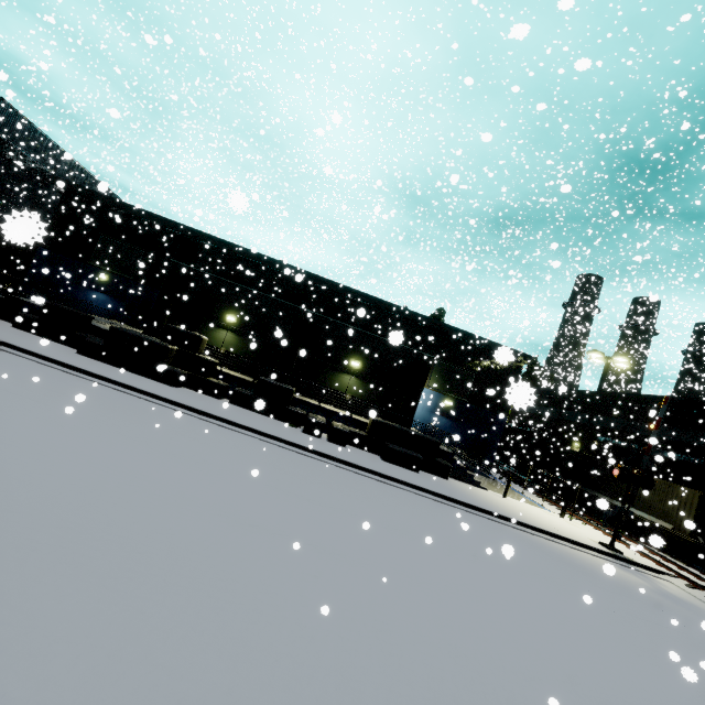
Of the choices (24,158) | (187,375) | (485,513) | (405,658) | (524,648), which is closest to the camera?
(405,658)

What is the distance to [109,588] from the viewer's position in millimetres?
4410

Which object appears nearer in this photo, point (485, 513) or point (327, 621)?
point (327, 621)

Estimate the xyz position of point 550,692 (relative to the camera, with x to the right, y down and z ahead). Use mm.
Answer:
(3057, 5253, 5449)

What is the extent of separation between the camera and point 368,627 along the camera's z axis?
214 inches

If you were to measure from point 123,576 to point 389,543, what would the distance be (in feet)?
19.7

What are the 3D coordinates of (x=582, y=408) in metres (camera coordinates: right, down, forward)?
(24.56, 5.95, 37.69)

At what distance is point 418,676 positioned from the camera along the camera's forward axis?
15.7ft

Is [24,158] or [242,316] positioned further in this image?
[24,158]

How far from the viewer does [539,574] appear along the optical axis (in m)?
10.5

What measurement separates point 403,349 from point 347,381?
4.05 metres

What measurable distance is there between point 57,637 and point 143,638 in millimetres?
804

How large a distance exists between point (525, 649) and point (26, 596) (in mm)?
7659

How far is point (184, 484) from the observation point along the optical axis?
316 inches

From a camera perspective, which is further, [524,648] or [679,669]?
[679,669]

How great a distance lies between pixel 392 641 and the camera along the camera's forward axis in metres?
5.31

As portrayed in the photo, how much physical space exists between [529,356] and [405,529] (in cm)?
2482

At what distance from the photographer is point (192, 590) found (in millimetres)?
4879

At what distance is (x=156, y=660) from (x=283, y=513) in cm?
466

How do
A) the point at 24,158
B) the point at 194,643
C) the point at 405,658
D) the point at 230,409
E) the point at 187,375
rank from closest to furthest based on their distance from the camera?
the point at 194,643, the point at 405,658, the point at 230,409, the point at 187,375, the point at 24,158

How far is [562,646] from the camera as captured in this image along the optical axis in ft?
22.8

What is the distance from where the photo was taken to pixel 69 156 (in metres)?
8.15

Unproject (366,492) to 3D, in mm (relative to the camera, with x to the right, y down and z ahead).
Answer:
(484, 4934, 12383)
